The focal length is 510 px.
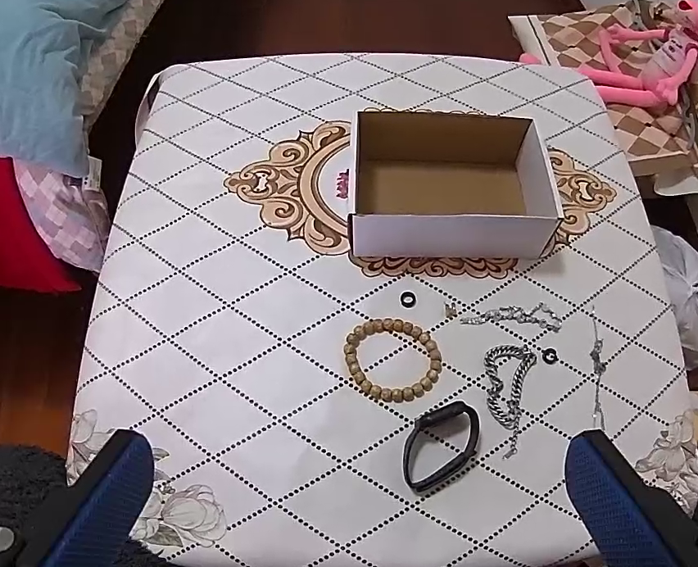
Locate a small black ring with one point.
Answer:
(408,301)

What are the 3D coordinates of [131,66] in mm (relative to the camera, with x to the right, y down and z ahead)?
(-640, -636, 1281)

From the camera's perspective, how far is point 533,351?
1.367 feet

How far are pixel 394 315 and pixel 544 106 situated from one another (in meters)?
0.335

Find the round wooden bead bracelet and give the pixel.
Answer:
(394,362)

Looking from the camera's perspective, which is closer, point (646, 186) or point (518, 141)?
point (518, 141)

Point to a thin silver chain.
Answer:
(513, 315)

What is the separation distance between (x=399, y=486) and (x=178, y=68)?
56.5 cm

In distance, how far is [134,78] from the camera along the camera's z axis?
125.3 cm

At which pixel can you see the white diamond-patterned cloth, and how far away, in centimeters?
(222, 305), 44.2 centimeters

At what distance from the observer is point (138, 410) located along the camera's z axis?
39.8 centimetres

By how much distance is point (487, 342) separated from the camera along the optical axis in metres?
0.422

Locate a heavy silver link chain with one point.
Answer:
[509, 387]

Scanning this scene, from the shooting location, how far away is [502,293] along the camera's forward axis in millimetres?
442

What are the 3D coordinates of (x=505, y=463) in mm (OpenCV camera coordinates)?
(126, 145, 374)

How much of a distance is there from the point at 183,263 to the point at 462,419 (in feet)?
0.955

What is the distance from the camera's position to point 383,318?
434 mm

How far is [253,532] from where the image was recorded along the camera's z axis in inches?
13.91

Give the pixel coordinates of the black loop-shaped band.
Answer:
[441,446]

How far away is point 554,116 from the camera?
21.41 inches

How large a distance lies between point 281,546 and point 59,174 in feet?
1.678

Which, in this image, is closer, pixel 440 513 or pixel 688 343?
pixel 440 513

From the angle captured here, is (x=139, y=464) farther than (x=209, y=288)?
No
